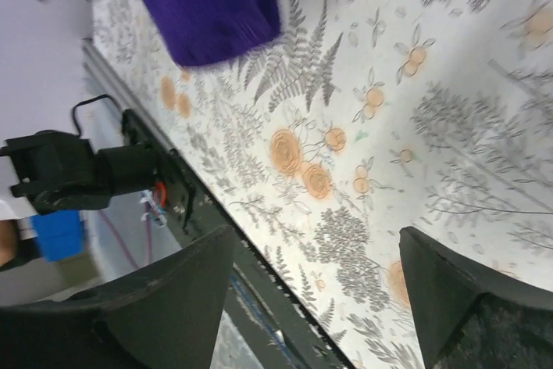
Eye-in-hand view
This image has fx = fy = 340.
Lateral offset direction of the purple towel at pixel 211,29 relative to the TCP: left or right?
left

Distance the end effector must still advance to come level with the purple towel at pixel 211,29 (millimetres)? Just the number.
91

